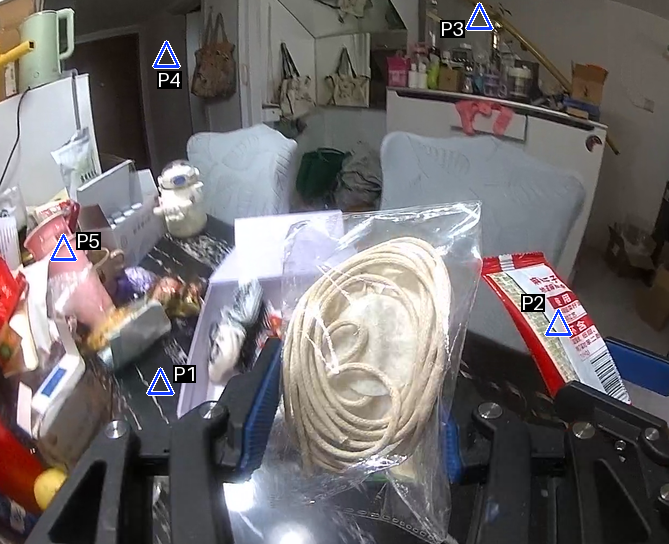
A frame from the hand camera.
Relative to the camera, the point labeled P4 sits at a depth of 96.9 inches.
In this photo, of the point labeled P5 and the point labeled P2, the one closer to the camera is the point labeled P2.
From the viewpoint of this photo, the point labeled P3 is 53.4 inches away.
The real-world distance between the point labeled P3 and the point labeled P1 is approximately 85.7 inches.
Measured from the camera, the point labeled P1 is 14.0 inches away.
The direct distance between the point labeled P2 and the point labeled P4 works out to 144.3 inches.
